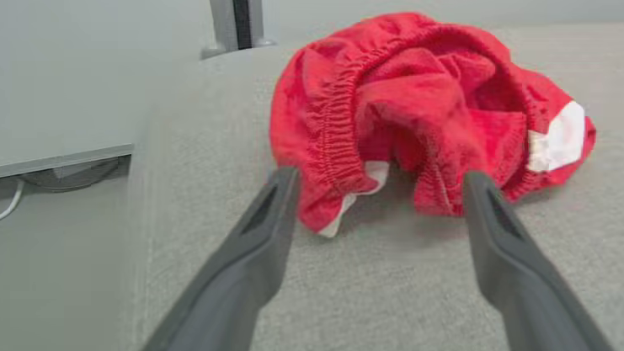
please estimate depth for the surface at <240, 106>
Roughly 30.8 cm
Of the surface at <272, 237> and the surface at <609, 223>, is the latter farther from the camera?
Yes
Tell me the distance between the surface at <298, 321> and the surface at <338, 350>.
Roughly 2.2 cm
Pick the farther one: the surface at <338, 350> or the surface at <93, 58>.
The surface at <93, 58>
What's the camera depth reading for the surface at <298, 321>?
Roughly 17.8 cm
